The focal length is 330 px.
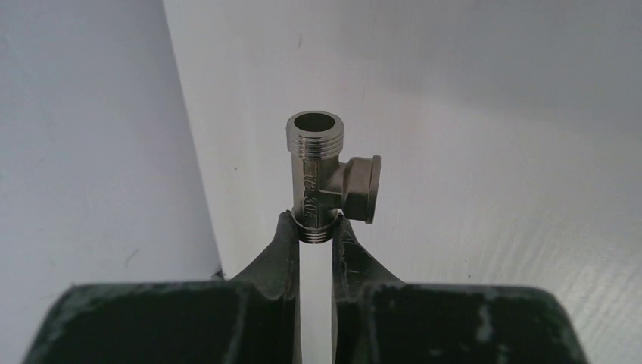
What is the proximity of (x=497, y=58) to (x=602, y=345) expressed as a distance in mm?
132

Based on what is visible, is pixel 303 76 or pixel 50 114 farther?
pixel 50 114

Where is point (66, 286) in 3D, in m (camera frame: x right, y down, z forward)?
(-0.358, 0.144, 0.450)

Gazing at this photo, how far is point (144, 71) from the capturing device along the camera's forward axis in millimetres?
409

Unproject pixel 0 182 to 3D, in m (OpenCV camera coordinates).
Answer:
(-0.359, -0.001, 0.360)

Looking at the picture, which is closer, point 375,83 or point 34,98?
point 375,83

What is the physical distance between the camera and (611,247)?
0.125m

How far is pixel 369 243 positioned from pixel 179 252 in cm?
43.0

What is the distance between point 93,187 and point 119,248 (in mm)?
107

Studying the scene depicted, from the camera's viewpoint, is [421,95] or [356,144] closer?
[421,95]

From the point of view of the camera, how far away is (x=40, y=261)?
0.416 m

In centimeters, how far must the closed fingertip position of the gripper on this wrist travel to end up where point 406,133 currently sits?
7.1

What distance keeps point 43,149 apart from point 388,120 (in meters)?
0.407

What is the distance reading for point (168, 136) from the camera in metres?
0.460

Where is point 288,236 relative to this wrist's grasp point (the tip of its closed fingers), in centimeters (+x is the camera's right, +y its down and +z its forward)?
(-1.0, 0.0, -3.9)

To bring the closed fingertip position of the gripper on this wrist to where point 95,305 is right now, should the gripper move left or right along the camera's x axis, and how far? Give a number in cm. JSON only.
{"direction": "left", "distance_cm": 2.2}

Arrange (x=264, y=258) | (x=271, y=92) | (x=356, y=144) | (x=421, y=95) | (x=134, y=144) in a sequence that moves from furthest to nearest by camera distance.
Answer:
(x=134, y=144), (x=271, y=92), (x=356, y=144), (x=421, y=95), (x=264, y=258)

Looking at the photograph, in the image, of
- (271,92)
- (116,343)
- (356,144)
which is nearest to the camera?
(116,343)

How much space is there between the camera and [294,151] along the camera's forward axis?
111 mm

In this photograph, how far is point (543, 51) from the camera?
11.9 cm

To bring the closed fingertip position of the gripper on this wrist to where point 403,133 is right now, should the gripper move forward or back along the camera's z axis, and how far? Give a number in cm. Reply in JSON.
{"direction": "forward", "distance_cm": 3.0}

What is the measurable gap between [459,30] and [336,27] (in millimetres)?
75

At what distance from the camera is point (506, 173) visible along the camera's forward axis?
0.476 ft

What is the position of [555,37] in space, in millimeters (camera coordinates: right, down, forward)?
(83, -52, 115)

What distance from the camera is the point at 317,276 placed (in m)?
0.080

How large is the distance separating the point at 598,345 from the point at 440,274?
0.075 m

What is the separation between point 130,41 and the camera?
386mm
